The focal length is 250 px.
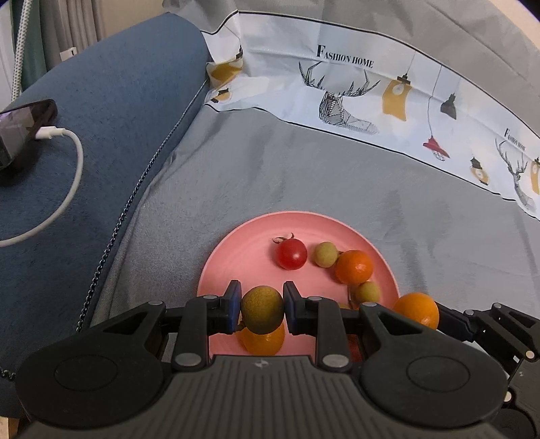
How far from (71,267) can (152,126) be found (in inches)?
7.10

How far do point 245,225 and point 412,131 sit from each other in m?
0.437

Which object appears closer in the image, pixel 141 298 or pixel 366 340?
pixel 366 340

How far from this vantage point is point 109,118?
0.180 metres

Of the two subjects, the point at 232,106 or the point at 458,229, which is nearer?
the point at 458,229

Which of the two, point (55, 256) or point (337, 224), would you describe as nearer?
point (55, 256)

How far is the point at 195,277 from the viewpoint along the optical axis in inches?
8.87

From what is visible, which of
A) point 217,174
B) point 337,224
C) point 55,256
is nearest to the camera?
point 55,256

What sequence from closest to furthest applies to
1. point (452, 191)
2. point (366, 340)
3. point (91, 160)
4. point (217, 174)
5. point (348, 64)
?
point (366, 340) < point (91, 160) < point (217, 174) < point (452, 191) < point (348, 64)

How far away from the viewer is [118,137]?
0.640ft

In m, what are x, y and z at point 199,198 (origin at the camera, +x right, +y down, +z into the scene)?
(-0.073, -0.031, 0.278)

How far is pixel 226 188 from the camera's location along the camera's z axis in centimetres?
29.4

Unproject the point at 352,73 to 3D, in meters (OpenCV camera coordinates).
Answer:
(0.181, -0.311, 0.421)

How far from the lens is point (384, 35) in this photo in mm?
353

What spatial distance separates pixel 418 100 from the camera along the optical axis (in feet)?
1.479

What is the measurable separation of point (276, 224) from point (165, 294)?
13.1 cm

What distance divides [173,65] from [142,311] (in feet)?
1.046

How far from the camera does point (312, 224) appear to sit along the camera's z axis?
265 mm

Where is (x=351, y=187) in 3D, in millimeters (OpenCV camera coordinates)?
(122, -53, 332)

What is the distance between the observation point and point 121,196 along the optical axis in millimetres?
215

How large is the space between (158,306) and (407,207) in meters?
0.350

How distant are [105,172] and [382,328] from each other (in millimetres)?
223

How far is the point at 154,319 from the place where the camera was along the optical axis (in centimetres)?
8.1
